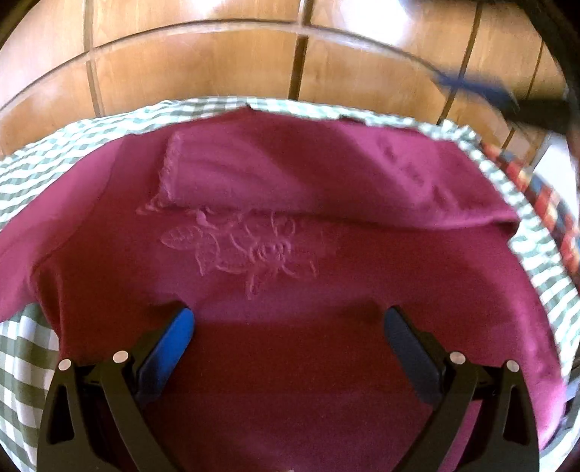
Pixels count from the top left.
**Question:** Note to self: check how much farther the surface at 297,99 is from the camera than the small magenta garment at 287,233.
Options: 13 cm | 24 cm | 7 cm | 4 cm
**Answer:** 24 cm

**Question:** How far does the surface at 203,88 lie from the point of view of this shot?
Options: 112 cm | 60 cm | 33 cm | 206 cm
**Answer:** 33 cm

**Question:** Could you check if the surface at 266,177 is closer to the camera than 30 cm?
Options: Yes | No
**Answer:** Yes

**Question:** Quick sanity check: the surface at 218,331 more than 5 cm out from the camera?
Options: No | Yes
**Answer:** Yes

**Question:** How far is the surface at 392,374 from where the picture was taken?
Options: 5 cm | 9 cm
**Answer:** 9 cm

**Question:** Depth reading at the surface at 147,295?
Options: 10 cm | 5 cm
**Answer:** 10 cm

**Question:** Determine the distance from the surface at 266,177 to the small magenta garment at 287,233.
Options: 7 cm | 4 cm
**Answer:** 4 cm

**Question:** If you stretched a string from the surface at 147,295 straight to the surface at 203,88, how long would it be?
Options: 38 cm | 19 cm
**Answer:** 38 cm

